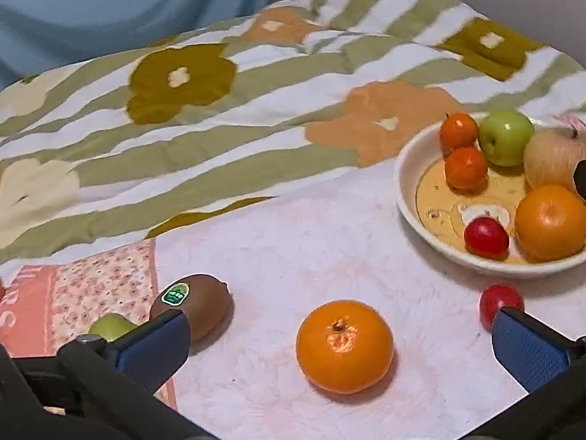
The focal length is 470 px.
If the gripper ignored the item closer to the image's bottom edge, which of the green apple at 505,133 or the kiwi at 203,298 would it pick?
A: the green apple
B: the kiwi

A

To set a cup at the far left of the pair in the image, next to which object should it go, the green apple at 505,133 or the large orange at 343,341?
A: the green apple
B: the large orange

B

Knock the green apple at 505,133 into the kiwi at 203,298: which way does the kiwi at 203,298 go on camera, right or left?
A: left
B: right

A

If a strip of tape covers one side edge of the picture far enough to hide the kiwi at 203,298 but not the large orange at 343,341, which edge is it on: right or left?
A: right
B: left

B

